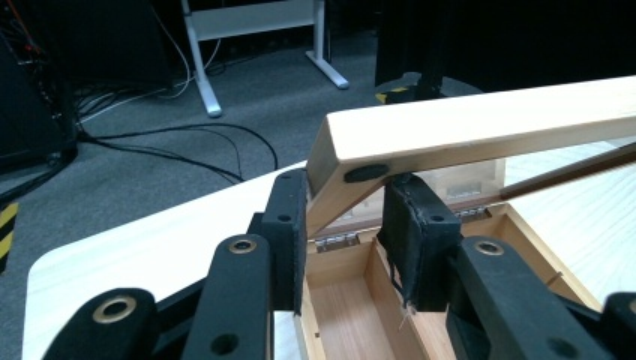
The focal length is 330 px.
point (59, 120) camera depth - 4.6 feet
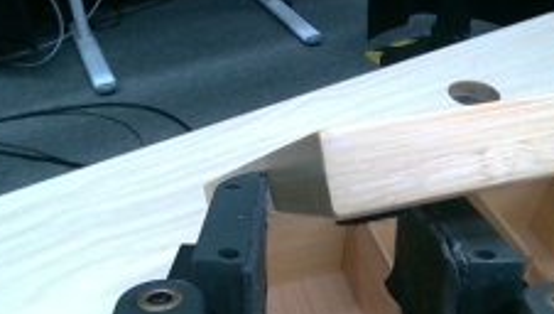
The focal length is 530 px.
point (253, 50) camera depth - 6.7 feet
